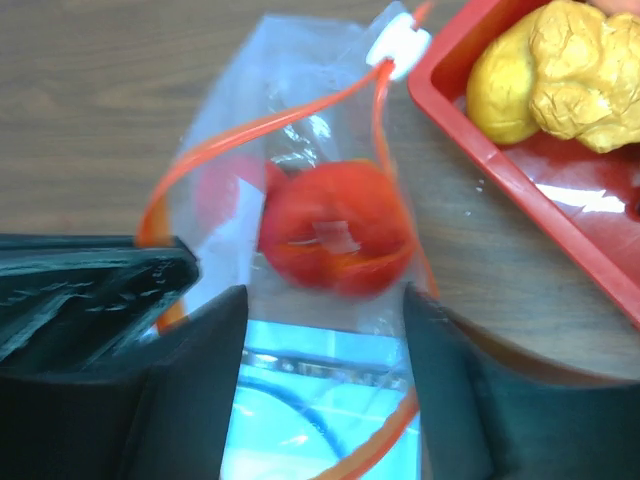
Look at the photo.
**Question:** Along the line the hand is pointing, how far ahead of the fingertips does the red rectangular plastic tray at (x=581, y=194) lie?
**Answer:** 0.122 m

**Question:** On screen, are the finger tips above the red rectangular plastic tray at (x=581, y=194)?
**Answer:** no

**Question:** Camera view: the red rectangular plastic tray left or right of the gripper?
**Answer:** right

